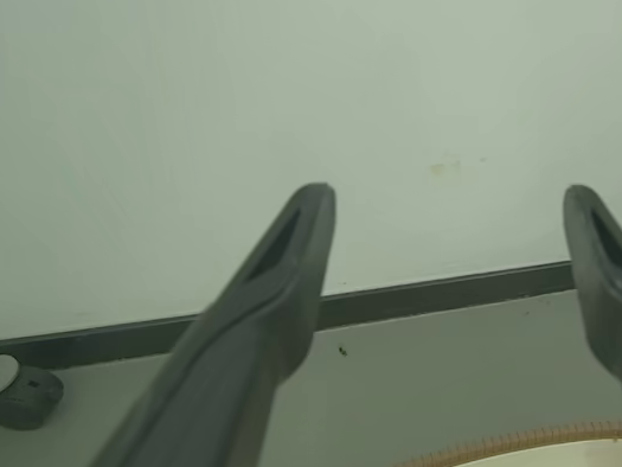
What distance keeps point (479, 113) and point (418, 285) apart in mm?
218

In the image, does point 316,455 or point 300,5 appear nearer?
point 300,5

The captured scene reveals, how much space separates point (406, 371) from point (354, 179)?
217 millimetres

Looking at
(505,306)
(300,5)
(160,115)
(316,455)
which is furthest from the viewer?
(505,306)

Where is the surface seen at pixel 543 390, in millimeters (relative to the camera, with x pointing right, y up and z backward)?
(240, -166, -571)

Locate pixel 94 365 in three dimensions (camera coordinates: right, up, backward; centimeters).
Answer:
(-21.5, -13.3, -65.4)

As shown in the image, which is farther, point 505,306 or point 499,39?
point 505,306

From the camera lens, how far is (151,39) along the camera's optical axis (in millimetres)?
442

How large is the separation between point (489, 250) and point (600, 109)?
19.4 cm

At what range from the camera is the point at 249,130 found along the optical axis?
0.497 metres

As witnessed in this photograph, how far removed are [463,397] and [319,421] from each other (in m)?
0.145

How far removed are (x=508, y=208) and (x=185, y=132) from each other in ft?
1.054

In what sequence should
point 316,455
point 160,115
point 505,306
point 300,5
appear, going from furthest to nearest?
point 505,306, point 316,455, point 160,115, point 300,5

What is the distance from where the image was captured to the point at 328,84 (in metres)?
0.472

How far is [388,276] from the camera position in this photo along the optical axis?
622 mm

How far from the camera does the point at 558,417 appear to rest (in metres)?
0.546

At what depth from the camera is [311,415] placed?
0.584 m

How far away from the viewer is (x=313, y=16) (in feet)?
1.424

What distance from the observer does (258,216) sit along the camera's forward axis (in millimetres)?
555

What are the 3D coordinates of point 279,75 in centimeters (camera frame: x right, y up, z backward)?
(-2.4, 12.7, -46.5)

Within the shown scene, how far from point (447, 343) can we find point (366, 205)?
0.627 ft

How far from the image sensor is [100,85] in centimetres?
46.4
